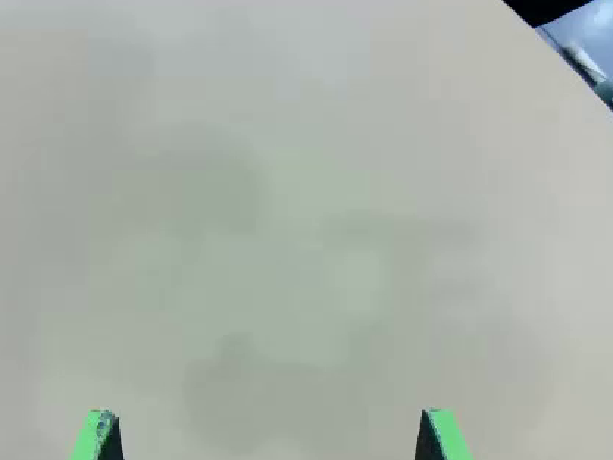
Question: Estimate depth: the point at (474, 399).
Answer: Looks like 11.1 in.

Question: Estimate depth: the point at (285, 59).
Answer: Looks like 11.5 in.

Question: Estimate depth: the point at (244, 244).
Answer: Looks like 10.4 in.

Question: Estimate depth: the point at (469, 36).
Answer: Looks like 13.1 in.

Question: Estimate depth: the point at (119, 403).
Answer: Looks like 9.2 in.

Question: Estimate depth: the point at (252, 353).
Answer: Looks like 10.0 in.

